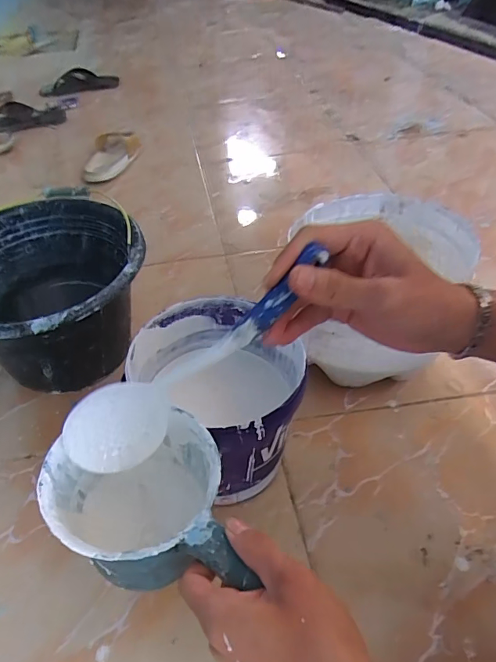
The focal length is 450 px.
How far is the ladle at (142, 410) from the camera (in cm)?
34.3
